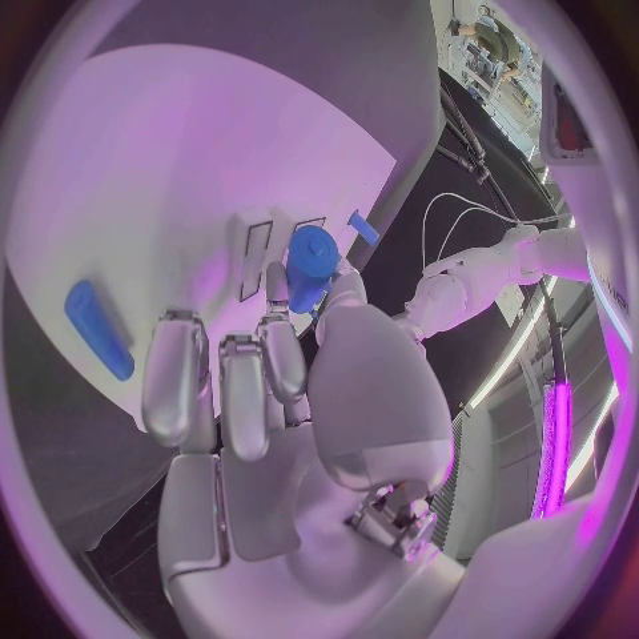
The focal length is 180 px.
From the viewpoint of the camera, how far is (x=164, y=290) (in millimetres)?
78

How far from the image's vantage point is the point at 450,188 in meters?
0.488

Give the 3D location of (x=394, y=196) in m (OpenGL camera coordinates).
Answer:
(0.206, 0.248, -0.391)

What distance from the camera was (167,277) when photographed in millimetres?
75

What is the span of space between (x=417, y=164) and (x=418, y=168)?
0.065m

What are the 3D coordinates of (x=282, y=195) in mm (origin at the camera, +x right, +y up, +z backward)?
(-21, 67, -111)

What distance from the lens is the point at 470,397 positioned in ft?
2.833

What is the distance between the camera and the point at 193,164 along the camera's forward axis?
5.5 centimetres

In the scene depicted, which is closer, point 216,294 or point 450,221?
point 216,294

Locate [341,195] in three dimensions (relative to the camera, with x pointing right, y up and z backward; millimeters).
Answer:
(30, 106, -175)

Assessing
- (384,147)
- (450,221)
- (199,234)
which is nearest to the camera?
(199,234)

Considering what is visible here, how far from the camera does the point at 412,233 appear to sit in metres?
0.629

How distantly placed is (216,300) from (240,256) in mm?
37

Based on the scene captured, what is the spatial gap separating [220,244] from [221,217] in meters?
0.015

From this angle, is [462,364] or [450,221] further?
[462,364]

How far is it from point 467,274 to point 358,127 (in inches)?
12.12

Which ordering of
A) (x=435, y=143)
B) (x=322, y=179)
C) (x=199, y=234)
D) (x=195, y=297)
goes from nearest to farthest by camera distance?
(x=199, y=234) < (x=195, y=297) < (x=322, y=179) < (x=435, y=143)

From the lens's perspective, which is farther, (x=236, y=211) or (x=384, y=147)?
(x=384, y=147)

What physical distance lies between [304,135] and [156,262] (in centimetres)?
10.1

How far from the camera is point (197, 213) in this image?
0.233 ft

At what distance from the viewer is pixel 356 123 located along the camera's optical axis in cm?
11.3

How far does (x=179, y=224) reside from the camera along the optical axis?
0.216ft

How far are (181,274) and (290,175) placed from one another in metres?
0.084
